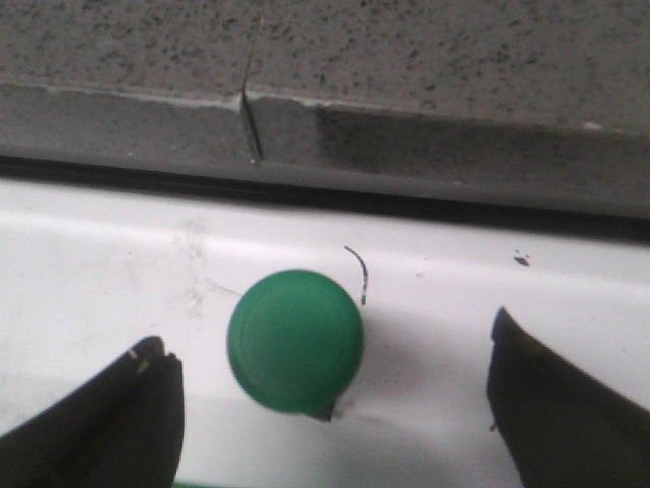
Between pixel (315, 380) and pixel (30, 371), the greater distance from the camera belongs to pixel (30, 371).
In this image, the depth of pixel (167, 465) is roughly 10.9 cm.
The front-to-back separation from the green cap at pixel (295, 342) back to pixel (46, 269) is 8.3 cm.
Measured from the camera, the farther of pixel (49, 180) and pixel (65, 433) is pixel (49, 180).
Pixel (65, 433) lies at a distance from the green cap at pixel (295, 342) of about 6.9 cm.
The camera sees pixel (433, 466) at a depth of 19.0 cm.
